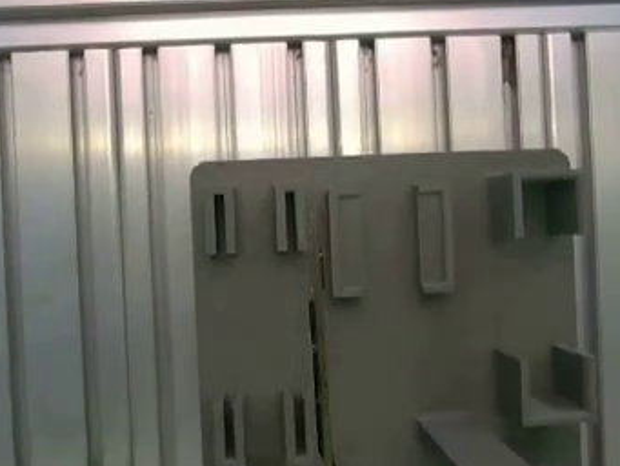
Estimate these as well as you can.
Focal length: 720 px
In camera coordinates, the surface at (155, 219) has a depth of 0.39 meters.
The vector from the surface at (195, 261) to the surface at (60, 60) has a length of 0.13 meters.
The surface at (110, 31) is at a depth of 0.39 meters.
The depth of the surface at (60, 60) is 0.39 meters.
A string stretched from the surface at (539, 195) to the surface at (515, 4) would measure 0.11 meters.
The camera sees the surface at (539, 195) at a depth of 0.40 meters.
